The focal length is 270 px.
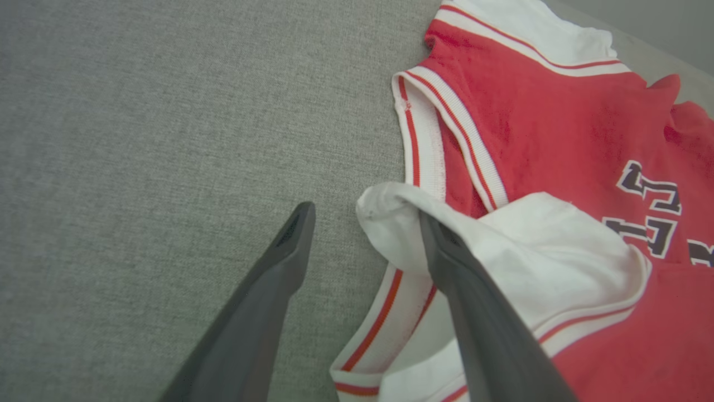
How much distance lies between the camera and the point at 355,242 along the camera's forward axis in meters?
0.13

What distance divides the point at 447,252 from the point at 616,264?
11.4 cm

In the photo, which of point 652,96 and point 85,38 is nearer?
point 85,38

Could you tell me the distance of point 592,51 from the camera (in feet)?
0.74

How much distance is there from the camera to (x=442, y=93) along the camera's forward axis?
0.15 metres

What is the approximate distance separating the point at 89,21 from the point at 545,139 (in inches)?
10.54

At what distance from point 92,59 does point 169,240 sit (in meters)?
0.10

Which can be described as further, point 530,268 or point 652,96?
point 652,96

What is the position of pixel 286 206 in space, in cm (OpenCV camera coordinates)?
(-3.3, 0.7, 12.5)

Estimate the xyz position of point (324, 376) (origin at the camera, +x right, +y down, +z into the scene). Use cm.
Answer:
(-1.4, 7.6, 11.0)

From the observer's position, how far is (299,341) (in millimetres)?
111

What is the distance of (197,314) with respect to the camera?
10.6 centimetres

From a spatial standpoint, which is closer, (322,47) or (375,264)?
(375,264)

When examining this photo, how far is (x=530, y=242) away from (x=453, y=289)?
3.13 inches

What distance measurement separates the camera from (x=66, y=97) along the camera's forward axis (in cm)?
12.0

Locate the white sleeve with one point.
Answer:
[530,246]

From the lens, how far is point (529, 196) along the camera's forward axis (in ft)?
0.46

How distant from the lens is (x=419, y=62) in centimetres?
17.2
